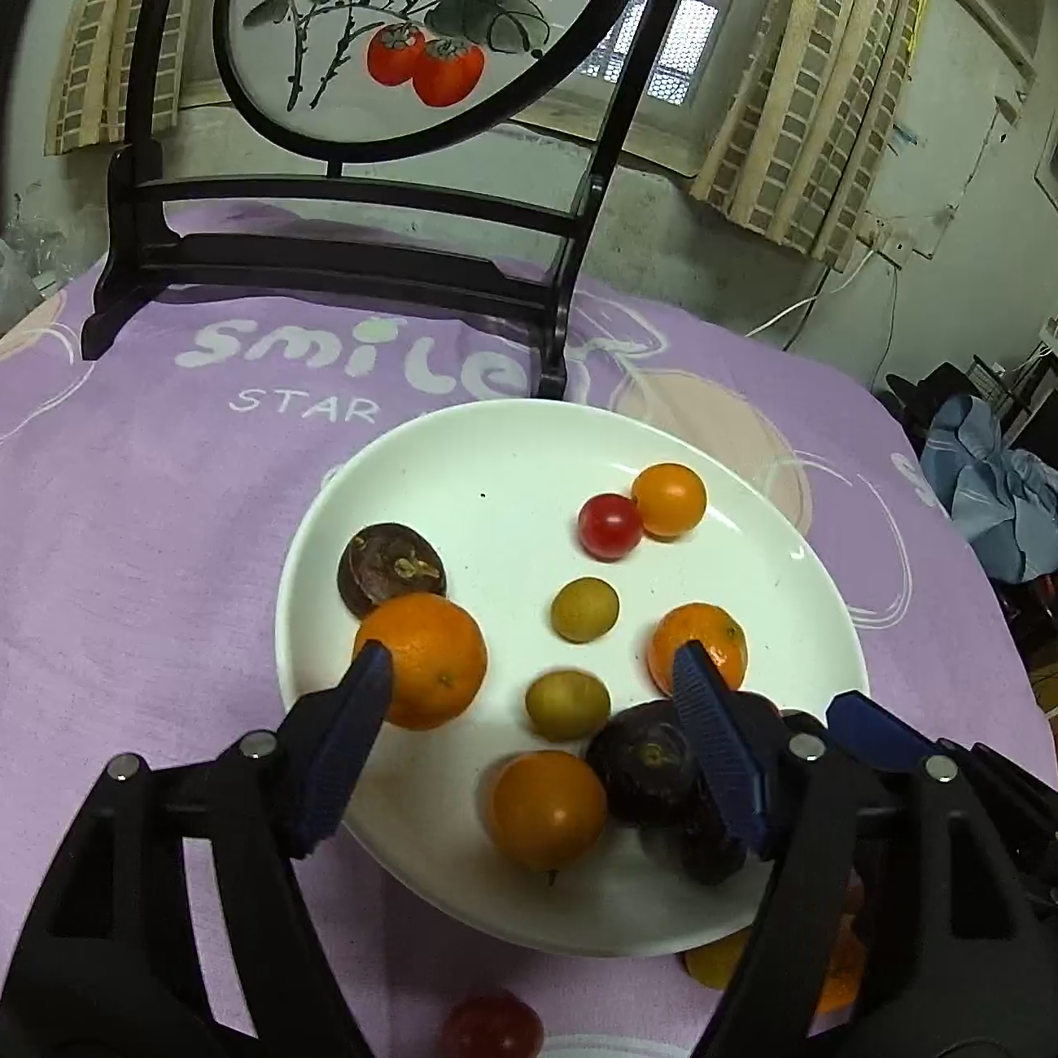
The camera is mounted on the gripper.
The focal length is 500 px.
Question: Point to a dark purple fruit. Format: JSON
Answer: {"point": [644, 773]}

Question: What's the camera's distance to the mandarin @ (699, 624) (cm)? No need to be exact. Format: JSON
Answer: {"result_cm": 18}

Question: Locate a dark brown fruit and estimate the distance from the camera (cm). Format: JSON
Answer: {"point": [391, 567], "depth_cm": 17}

